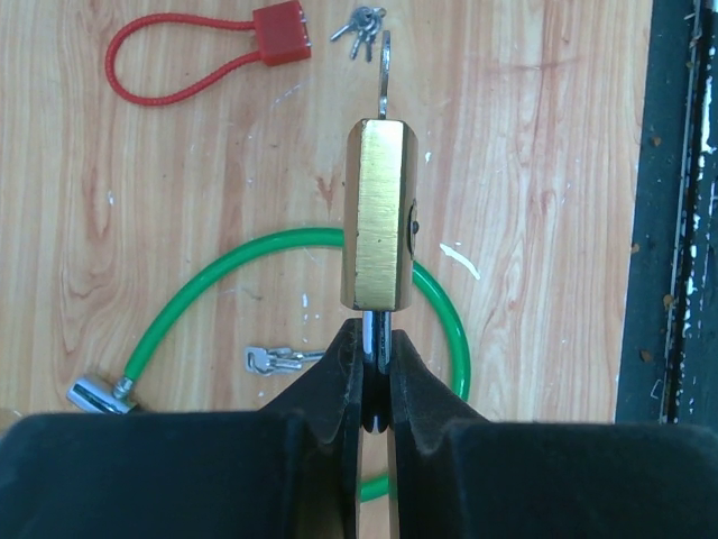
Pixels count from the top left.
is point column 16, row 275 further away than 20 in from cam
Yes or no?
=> no
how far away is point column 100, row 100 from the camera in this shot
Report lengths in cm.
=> 33.9 cm
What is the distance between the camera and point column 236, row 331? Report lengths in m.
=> 0.332 m
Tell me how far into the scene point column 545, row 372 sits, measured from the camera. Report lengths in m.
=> 0.313 m
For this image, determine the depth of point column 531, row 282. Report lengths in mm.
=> 314 mm
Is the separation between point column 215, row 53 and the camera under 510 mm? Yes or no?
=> yes
